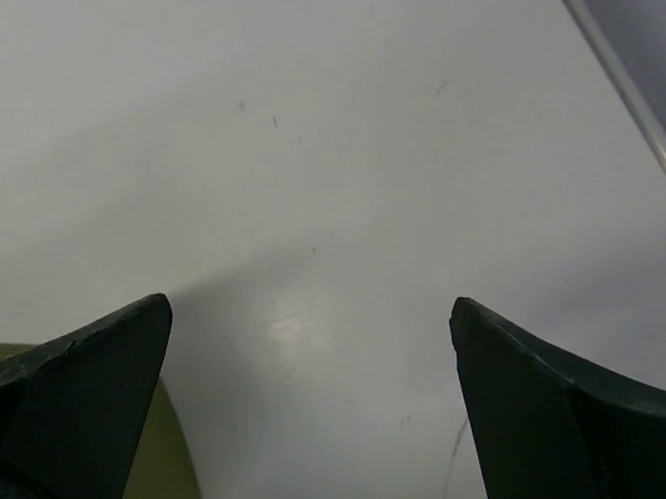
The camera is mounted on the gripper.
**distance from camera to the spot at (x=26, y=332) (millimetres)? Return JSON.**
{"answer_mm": 450}

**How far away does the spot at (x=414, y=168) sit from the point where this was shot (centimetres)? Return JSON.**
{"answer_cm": 41.6}

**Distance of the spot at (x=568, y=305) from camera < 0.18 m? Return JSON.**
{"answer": false}

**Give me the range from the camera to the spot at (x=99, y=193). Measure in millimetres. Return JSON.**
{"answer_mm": 457}

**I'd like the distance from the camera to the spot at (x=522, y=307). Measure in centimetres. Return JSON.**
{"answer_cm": 38.7}

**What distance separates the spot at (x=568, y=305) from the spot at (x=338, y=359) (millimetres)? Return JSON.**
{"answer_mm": 186}

